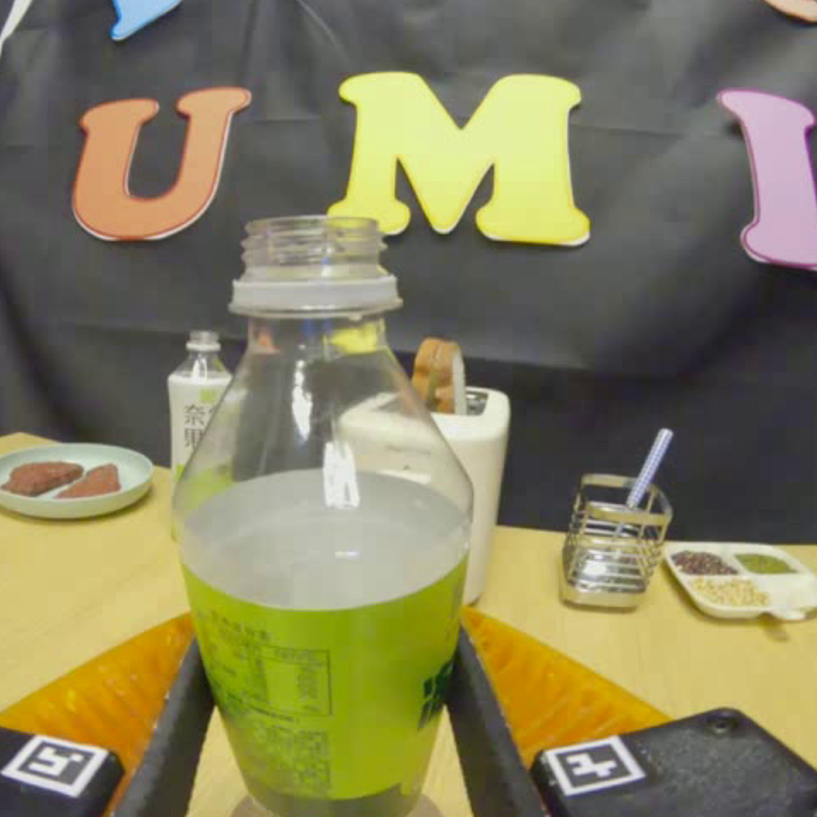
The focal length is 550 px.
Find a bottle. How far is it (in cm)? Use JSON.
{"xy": [325, 520], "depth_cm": 9.4}
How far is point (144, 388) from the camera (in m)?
0.773
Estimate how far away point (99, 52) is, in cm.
75.9
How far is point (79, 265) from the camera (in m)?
0.784
